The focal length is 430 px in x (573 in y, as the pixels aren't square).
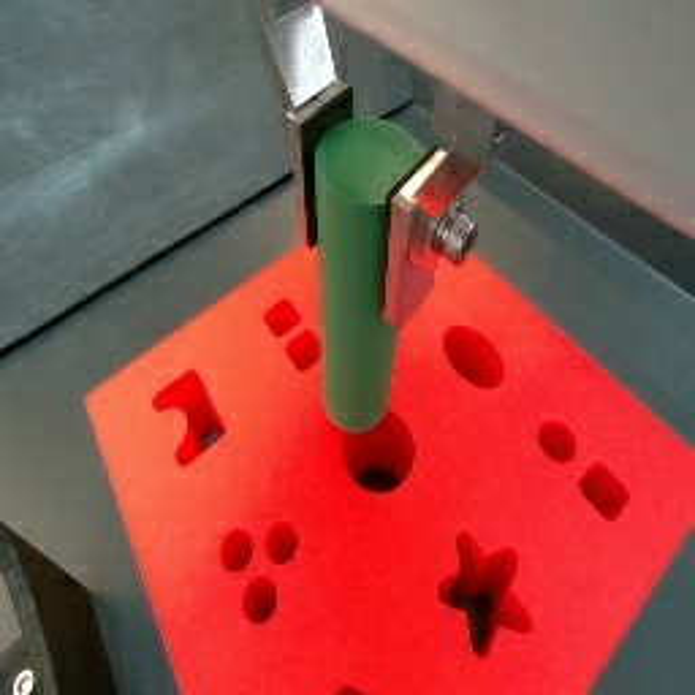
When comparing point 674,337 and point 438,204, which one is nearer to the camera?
point 438,204

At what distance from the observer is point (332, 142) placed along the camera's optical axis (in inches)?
5.02

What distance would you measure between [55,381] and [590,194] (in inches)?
16.76

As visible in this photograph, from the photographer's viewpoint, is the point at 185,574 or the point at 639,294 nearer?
the point at 185,574

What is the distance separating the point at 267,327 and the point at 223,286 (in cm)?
10.5

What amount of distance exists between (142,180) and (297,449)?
0.808ft

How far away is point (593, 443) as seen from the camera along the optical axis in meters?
0.20

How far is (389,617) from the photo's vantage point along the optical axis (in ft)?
0.56

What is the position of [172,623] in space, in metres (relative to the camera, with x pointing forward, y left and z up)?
(0.173, 0.069, -0.086)

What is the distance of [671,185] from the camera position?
6.1 centimetres

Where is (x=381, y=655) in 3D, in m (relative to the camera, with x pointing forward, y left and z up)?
(0.165, -0.016, -0.091)

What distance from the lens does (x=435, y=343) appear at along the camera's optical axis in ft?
0.78

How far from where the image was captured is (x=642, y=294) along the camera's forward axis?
1.027 ft

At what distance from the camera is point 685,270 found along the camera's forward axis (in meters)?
0.31

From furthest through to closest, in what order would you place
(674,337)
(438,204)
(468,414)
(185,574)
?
(674,337)
(468,414)
(185,574)
(438,204)

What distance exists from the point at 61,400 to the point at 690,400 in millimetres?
420

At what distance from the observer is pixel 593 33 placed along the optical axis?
6.0 cm

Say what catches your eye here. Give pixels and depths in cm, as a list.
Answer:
- star (484,585): 19.8 cm
- red block (571,585): 17.3 cm
- circle (473,357): 24.8 cm
- peg (354,286): 13.6 cm
